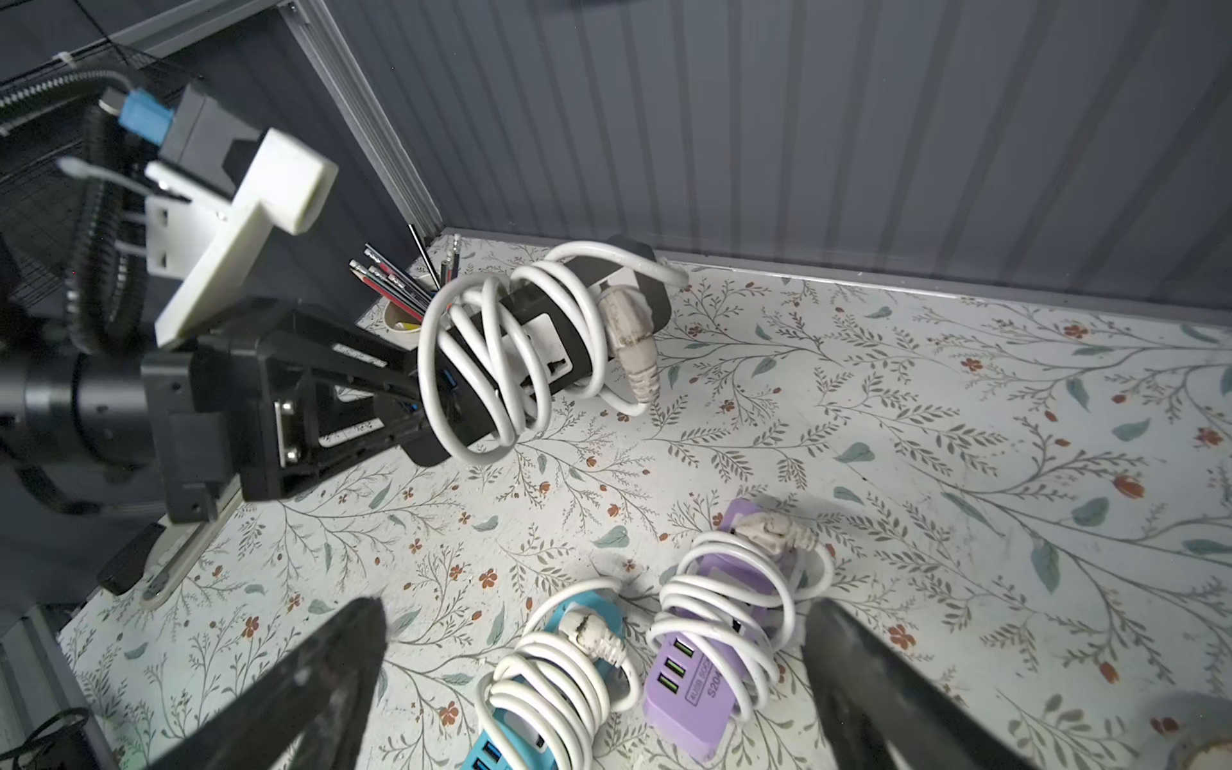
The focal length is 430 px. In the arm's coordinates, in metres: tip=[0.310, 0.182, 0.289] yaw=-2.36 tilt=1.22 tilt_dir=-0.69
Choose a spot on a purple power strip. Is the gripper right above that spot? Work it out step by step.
Purple power strip: pixel (690, 699)
Going straight down, the gripper lands at: (687, 733)
Offset right in the picture ≈ 0.003 m
Offset up in the picture ≈ 0.015 m
Picture right, in the arm's axes = (cos(yaw), sin(yaw)) = (cos(-2.36), sin(-2.36)) = (-0.710, -0.704)
Picture up, in the arm's axes = (-sin(yaw), cos(yaw)) = (0.704, -0.710)
Move = offset right × picture right + offset up × picture up = 0.003 × (-0.710, -0.704) + 0.015 × (0.704, -0.710) = (0.008, -0.013) m
New position = tip + move = (0.310, 0.182) + (0.008, -0.013) = (0.318, 0.169) m
Distance to move = √(0.008² + (-0.013)²) = 0.015 m
Lined up (within 0.02 m)? 0.015 < 0.02, so yes
